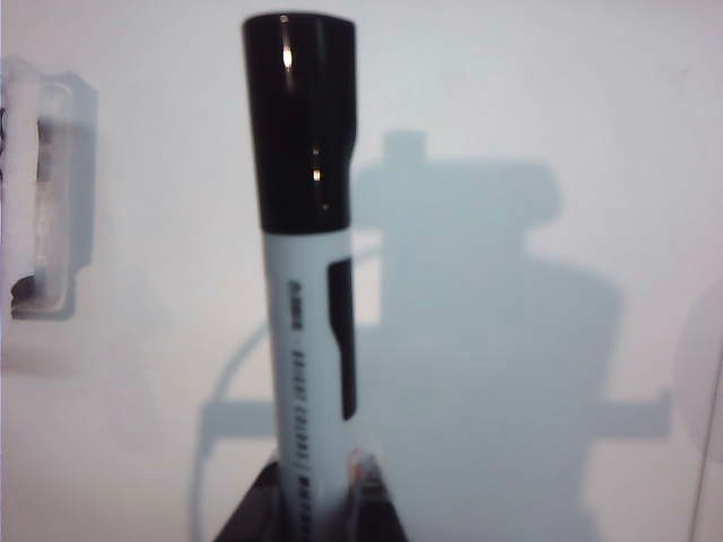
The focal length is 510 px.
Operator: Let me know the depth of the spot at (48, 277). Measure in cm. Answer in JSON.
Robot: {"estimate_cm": 21.1}
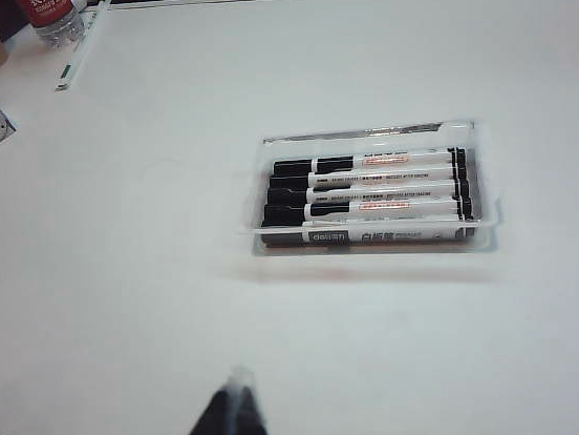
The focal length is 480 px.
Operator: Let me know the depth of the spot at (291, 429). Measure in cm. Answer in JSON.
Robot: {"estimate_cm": 26.9}
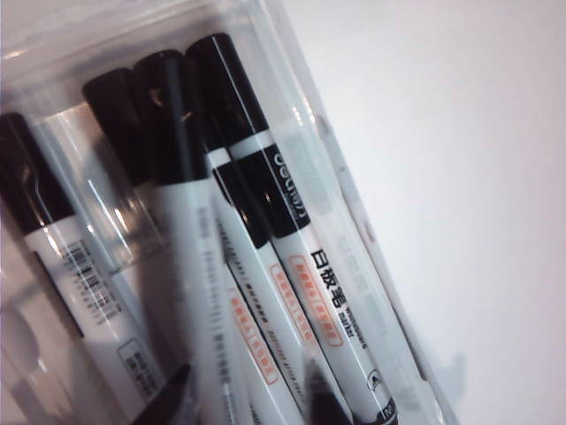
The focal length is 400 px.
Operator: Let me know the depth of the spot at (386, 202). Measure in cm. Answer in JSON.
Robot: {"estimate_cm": 15.5}
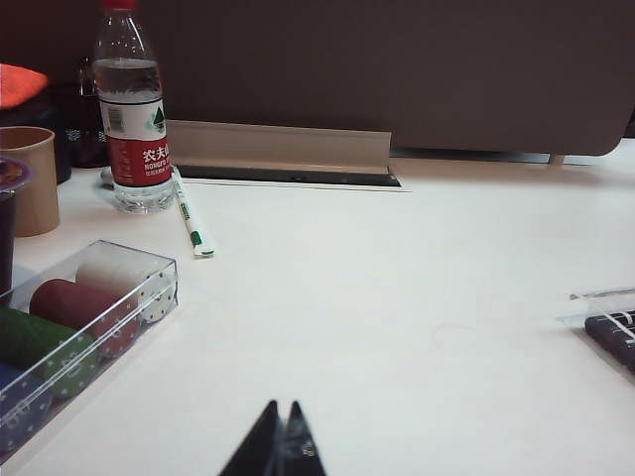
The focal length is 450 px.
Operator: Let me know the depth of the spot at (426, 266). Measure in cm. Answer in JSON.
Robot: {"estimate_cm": 45.9}
